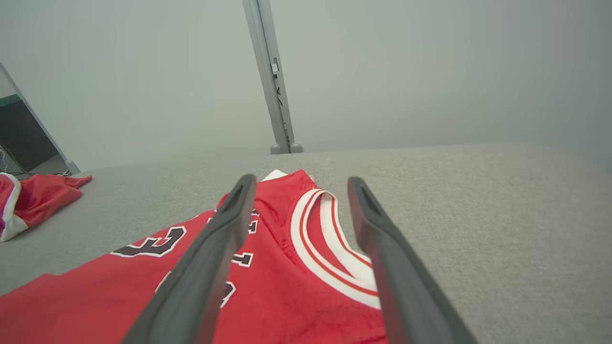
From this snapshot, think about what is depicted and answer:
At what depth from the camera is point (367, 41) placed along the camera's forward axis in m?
0.58

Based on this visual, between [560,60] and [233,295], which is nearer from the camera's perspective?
[233,295]

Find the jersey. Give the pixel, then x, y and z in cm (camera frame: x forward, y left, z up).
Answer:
(287, 286), at (19.2, 1.4, -9.6)

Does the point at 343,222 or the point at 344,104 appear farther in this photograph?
the point at 344,104

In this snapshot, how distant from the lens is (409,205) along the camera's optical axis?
0.28 m

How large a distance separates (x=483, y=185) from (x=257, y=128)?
0.62 meters

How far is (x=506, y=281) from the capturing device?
18.6 cm

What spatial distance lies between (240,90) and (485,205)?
65.4 centimetres

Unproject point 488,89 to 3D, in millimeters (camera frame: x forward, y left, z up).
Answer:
(588, -475, 209)

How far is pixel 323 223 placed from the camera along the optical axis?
0.26 m

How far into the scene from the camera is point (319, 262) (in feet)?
0.68

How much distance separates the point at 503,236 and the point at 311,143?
0.58 metres

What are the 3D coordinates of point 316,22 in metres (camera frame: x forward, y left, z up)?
(0.578, -0.029, 0.369)

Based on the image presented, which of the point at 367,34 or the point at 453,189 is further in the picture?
the point at 367,34

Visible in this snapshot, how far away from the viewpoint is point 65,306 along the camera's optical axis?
188mm

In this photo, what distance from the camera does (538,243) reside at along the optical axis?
21.0 centimetres

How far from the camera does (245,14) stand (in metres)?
0.59

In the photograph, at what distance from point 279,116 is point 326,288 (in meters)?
0.61
